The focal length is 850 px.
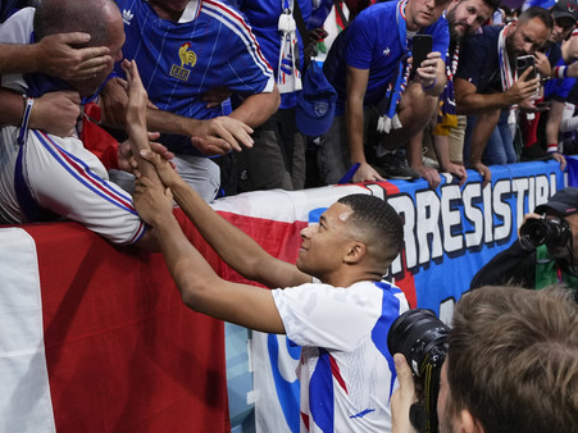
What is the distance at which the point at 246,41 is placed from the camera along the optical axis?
3.74 m

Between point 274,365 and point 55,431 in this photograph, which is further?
point 274,365

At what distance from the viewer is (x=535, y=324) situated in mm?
1621

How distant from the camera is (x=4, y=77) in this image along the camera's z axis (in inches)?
98.1

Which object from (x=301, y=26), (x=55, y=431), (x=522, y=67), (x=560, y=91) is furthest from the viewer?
(x=560, y=91)

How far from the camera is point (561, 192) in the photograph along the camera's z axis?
5.24 m

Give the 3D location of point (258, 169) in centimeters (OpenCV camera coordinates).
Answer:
(-17, -26, 472)

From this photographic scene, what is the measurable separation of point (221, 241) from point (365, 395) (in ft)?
2.45

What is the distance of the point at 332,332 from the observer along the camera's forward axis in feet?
8.79

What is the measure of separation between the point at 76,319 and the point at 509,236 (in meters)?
5.09

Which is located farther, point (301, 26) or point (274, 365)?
point (301, 26)

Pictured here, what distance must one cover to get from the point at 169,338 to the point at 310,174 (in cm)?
299

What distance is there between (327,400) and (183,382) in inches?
19.8

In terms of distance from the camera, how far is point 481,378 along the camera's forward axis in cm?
160

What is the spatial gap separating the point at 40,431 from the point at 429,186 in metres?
3.96

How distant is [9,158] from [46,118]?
0.22m

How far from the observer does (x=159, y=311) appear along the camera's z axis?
286cm

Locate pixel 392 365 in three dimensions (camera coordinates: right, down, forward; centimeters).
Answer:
(33, 47, 272)

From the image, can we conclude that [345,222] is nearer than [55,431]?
No

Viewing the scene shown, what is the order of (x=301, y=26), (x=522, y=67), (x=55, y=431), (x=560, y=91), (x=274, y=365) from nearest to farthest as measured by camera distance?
(x=55, y=431) < (x=274, y=365) < (x=301, y=26) < (x=522, y=67) < (x=560, y=91)

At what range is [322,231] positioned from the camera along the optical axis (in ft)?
9.79

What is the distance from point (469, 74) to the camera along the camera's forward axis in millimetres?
6499

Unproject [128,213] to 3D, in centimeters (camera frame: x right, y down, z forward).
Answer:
(-50, -1, 264)
